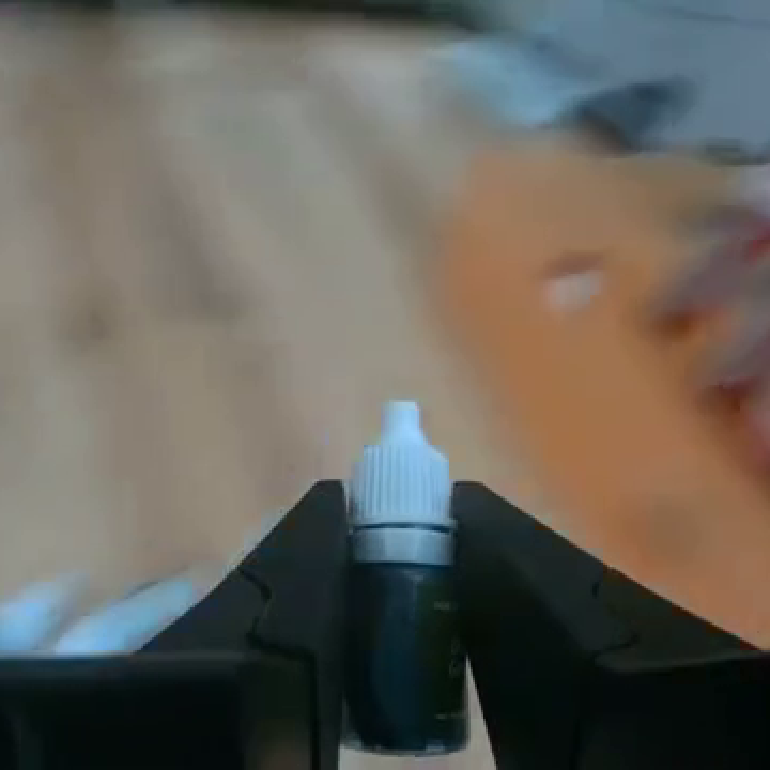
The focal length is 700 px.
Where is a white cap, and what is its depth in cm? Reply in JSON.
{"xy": [398, 484], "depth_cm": 9.7}
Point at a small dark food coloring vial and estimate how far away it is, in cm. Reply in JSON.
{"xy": [403, 644], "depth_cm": 8.7}
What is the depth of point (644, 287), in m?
0.404
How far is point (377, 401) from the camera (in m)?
0.297
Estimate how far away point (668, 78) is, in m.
0.533
